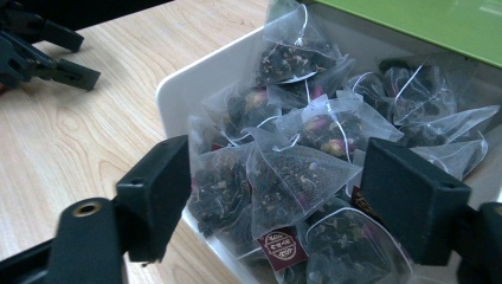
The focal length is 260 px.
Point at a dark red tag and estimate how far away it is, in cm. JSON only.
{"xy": [281, 246], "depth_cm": 11.8}
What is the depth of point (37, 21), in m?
0.295
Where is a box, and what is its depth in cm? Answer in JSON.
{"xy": [368, 40], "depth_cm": 16.4}
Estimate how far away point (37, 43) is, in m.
0.334
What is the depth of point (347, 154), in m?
0.123
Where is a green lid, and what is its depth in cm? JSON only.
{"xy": [457, 24], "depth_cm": 14.1}
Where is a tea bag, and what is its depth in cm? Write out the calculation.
Position in the image: (297, 174)
Opposite edges: (251, 183), (352, 176)
Size in the image = sqrt((352 - 251)^2 + (183 - 176)^2) = 101 px
Actual size: about 4.5 cm
Depth = focal length * actual size / size in the image = 260 * 4.5 / 101 = 11.6 cm
